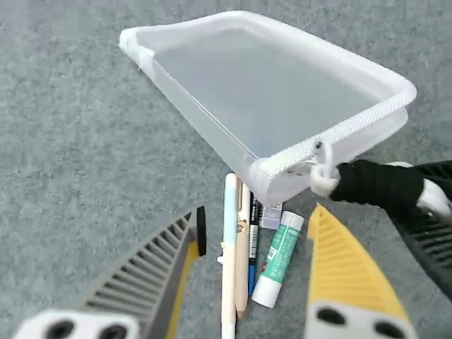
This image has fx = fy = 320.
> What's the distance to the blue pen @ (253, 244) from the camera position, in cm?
About 27.9 centimetres.
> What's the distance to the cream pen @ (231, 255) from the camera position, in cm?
About 27.2 centimetres.
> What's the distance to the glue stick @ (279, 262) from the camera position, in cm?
About 26.9 centimetres.
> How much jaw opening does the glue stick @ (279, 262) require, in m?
About 0.019 metres.
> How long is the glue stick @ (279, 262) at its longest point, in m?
About 0.080 metres.
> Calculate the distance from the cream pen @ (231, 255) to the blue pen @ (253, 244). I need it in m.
About 0.023 metres.
